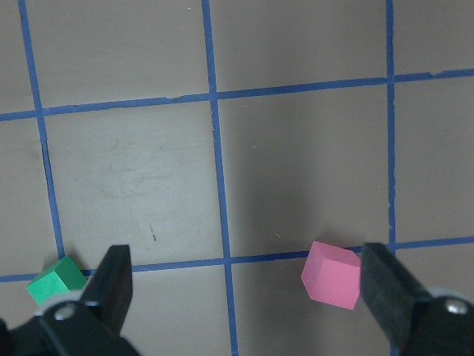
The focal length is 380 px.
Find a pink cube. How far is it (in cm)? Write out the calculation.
Pixel: (332, 267)
Opposite edges: (325, 302), (339, 248)
Size in pixels = sqrt((339 - 325)^2 + (302 - 248)^2) = 56 px
Actual size: about 7.5 cm
Depth = focal length * actual size / size in pixels = 380 * 7.5 / 56 = 50.9 cm
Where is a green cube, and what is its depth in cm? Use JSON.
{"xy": [62, 277], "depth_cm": 51.7}
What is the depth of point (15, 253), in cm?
55.6
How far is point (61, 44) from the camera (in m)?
0.504
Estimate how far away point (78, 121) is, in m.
0.522
